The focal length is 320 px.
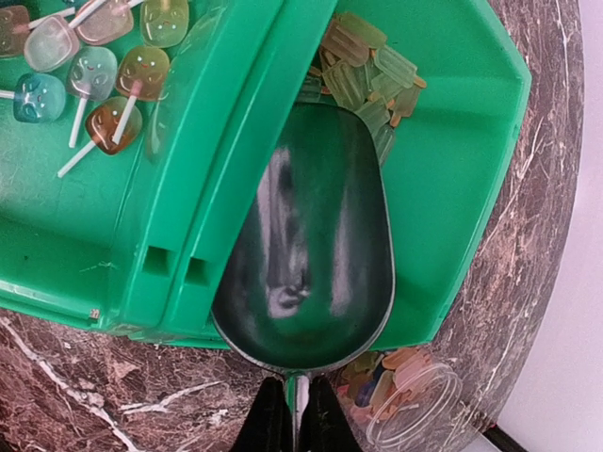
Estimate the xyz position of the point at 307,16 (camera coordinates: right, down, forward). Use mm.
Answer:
(3, -46, 61)

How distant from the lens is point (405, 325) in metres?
0.143

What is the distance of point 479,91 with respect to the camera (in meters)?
0.131

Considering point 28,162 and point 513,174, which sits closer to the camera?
point 28,162

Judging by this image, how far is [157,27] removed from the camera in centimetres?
10.2

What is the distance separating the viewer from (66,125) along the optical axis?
10.3 centimetres

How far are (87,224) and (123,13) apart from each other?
0.088 m

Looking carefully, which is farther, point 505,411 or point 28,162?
point 505,411

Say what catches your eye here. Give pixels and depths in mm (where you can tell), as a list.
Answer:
- metal scoop [311,235]: 107 mm
- candies [372,66]: 146 mm
- clear jar [415,405]
- end green bin [471,122]: 134 mm

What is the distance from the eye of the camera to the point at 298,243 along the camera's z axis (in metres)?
0.106

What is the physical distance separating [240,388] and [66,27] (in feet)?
0.729

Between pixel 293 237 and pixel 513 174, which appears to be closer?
pixel 293 237

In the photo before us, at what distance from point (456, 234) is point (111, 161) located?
0.500ft

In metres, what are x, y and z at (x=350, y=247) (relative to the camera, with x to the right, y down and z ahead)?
(0.019, 0.007, 0.107)

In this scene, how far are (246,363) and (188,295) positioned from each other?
14.1 cm

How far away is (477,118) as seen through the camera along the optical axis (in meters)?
0.132

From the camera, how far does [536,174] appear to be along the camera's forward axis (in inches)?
10.98

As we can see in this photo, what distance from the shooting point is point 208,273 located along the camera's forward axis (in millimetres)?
73
